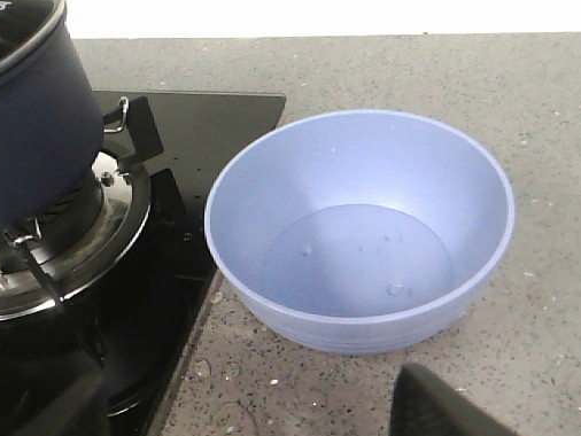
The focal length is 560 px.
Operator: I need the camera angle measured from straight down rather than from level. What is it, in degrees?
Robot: 46
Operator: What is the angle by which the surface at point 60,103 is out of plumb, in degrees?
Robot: 5
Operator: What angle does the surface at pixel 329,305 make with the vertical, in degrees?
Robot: 83
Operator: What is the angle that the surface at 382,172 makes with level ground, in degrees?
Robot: 68
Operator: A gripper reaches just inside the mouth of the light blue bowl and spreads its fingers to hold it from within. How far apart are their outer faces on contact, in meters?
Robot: 0.143
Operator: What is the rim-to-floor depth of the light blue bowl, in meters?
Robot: 0.065
